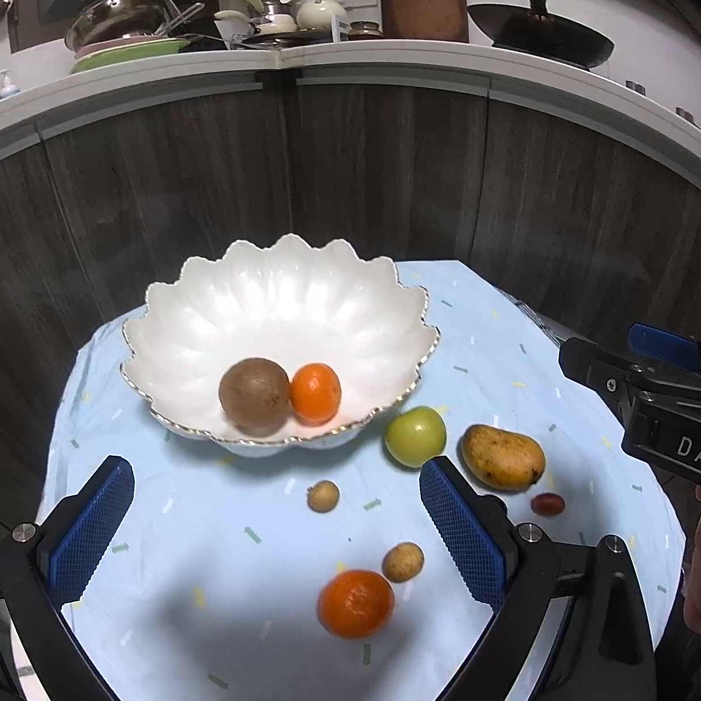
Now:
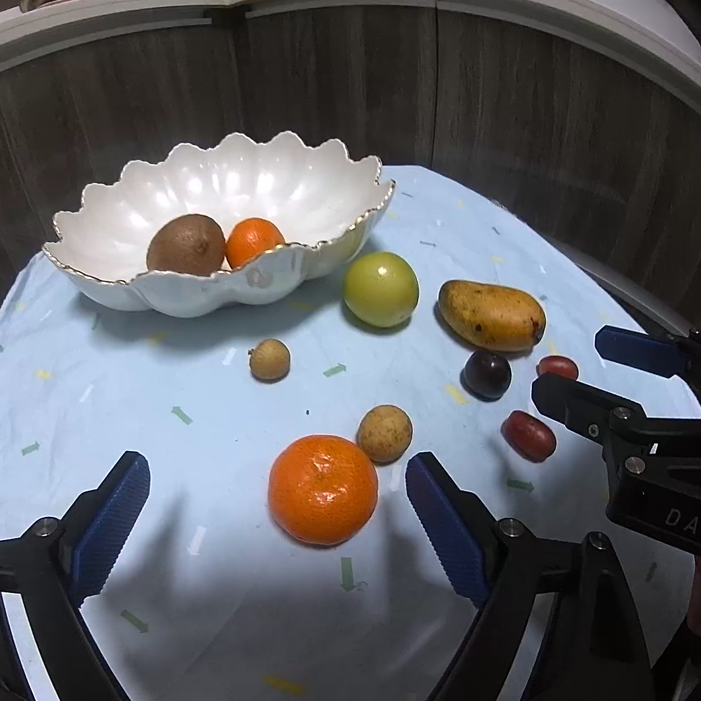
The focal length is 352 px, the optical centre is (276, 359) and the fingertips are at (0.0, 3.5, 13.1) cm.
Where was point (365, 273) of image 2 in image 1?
[405, 429]
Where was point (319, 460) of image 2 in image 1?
[357, 590]
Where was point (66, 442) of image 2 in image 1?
[154, 548]
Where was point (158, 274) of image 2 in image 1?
[243, 445]
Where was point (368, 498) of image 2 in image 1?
[386, 610]
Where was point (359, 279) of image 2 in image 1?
[400, 435]
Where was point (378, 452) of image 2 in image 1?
[397, 577]
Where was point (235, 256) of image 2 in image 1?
[299, 400]
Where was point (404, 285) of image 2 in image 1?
[434, 441]
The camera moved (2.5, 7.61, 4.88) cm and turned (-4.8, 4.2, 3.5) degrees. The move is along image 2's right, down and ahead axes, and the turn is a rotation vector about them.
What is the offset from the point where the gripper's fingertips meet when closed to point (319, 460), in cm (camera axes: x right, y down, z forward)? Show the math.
Match in image 1: (357, 590)
Lens distortion: too large to triangulate
Estimated depth ≈ 12.8 cm
Right of the camera = (x - centre x) × depth / focal length = (319 - 276) × 12.8 / 352 = 1.6 cm
Down from the camera = (y - centre y) × depth / focal length = (460 - 359) × 12.8 / 352 = 3.7 cm
Offset = (right, down, depth) - fingertips = (1.6, 3.7, 12.8) - (0.0, 3.5, 13.1) = (1.6, 0.2, -0.3) cm
Between the fingers? yes
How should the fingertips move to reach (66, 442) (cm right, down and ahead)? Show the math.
Match in image 1: (154, 548)
Lens distortion: too large to triangulate
Estimated depth ≈ 17.5 cm
Right of the camera ≈ -12.3 cm
Down from the camera ≈ 4.9 cm
Offset = (right, down, depth) - fingertips = (-12.3, 4.9, 17.5) - (0.0, 3.5, 13.1) = (-12.3, 1.4, 4.4) cm
Between the fingers? no
